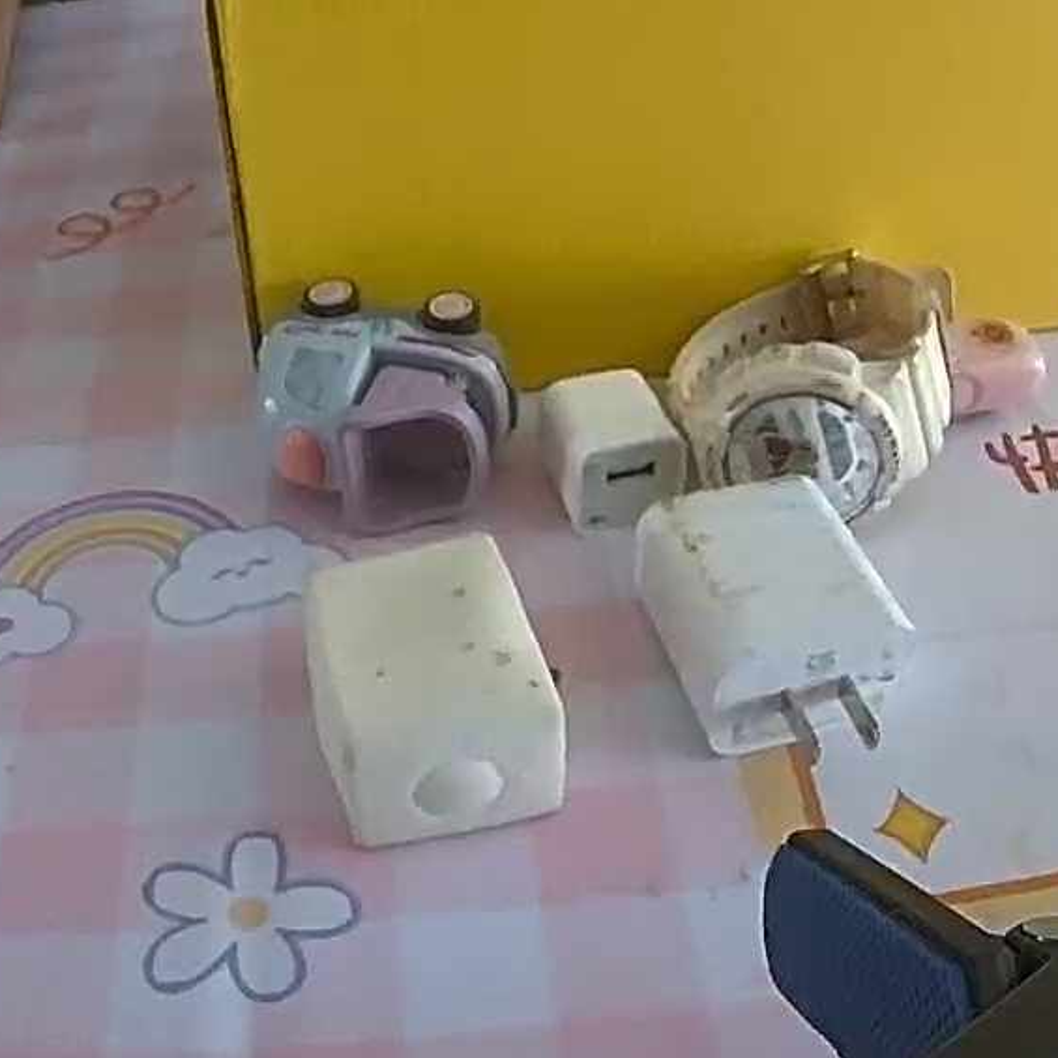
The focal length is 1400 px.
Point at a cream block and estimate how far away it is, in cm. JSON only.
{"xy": [431, 690], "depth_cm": 24.8}
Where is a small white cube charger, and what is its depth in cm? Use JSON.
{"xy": [609, 446], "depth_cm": 30.8}
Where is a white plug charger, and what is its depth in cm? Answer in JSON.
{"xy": [774, 615], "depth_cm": 26.0}
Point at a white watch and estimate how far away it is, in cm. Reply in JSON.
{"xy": [811, 390], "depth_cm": 28.5}
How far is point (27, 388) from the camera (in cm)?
39.3
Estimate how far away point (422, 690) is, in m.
0.248
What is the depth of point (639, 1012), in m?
0.225
